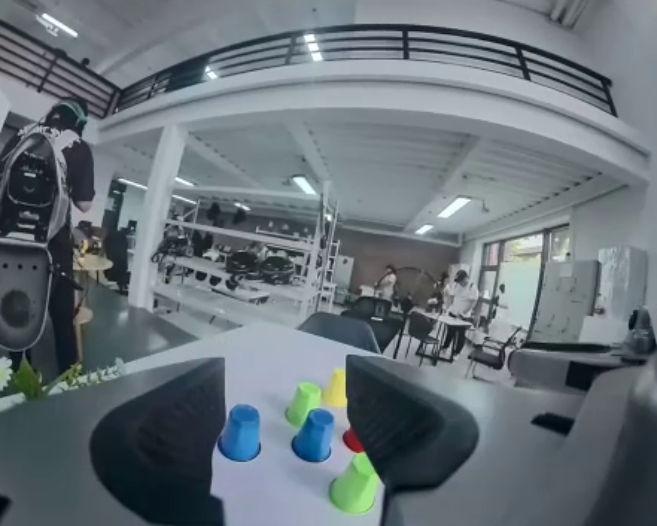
<question>Range to point (x=170, y=333)?</question>
<answer>About 2.12 m.</answer>
<question>How far from the camera would you say point (x=102, y=105) is?</question>
<answer>About 2.56 m.</answer>
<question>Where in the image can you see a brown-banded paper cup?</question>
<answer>Not in this picture.</answer>
<question>Is the blue cup at (x=240, y=432) more distant from the camera than 0.2 m?</question>
<answer>Yes.</answer>
